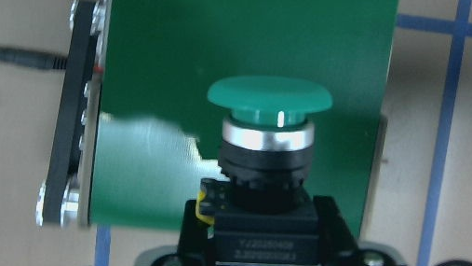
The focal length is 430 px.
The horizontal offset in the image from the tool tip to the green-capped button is 0.5 centimetres right.
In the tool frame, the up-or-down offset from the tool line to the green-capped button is 4.9 centimetres up.
